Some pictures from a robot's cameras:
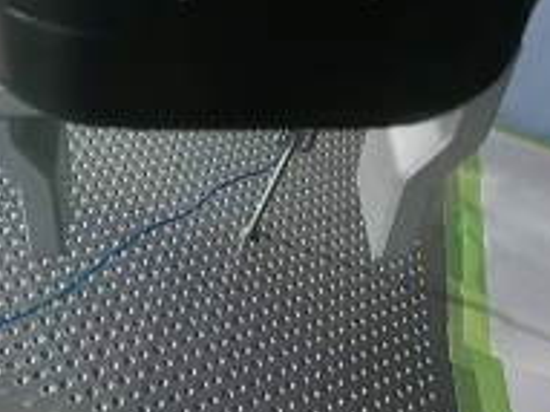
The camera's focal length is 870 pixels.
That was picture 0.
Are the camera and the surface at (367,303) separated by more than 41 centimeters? yes
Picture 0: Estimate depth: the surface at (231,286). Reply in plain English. The surface at (231,286) appears at a camera distance of 76.0 centimeters.
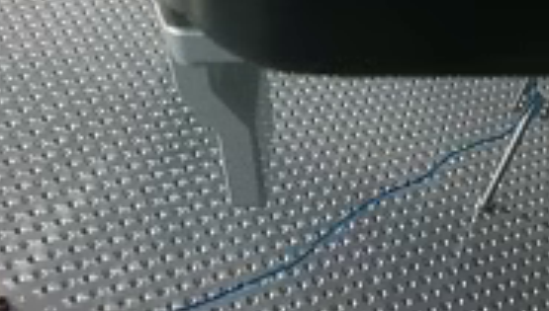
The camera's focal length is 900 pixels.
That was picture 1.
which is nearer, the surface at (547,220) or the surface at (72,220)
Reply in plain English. The surface at (547,220) and the surface at (72,220) differ in depth, and the closer of them is the surface at (72,220).
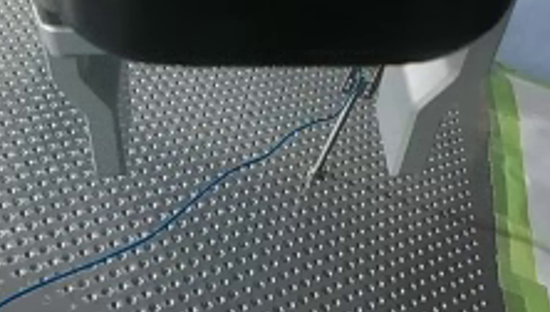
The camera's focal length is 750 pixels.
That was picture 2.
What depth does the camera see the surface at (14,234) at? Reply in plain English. The camera is separated from the surface at (14,234) by 60.3 centimeters.
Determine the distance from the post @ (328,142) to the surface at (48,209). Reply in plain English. As the crow flies, the post @ (328,142) to the surface at (48,209) is 29.1 centimeters.
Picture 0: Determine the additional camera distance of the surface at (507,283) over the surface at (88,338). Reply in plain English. Compared with the surface at (88,338), the surface at (507,283) is farther from the lens by 26.8 centimeters.
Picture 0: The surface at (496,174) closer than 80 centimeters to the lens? no
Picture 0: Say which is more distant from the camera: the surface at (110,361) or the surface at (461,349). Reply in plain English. Between the surface at (461,349) and the surface at (110,361), the one that lies farther from the camera is the surface at (461,349).
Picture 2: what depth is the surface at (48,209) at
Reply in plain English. The surface at (48,209) sits 63.5 centimeters from the camera.
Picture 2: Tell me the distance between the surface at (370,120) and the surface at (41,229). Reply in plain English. A straight line from the surface at (370,120) to the surface at (41,229) would be 43.5 centimeters long.
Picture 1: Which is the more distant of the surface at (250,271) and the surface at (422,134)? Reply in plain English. Ranking the surface at (250,271) and the surface at (422,134) by depth, the farther comes out as the surface at (422,134).
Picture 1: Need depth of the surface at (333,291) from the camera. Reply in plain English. The range from the camera to the surface at (333,291) is 67.1 centimeters.
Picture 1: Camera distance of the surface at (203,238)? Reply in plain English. The z-distance from the camera to the surface at (203,238) is 68.6 centimeters.
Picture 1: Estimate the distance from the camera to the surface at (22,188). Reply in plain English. The surface at (22,188) has a depth from the camera of 68.7 centimeters.
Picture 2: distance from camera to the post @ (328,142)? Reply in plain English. From where the picture was taken, the post @ (328,142) is about 77.4 centimeters away.
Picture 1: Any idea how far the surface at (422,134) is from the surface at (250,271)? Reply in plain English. The surface at (422,134) and the surface at (250,271) are 26.0 centimeters apart.
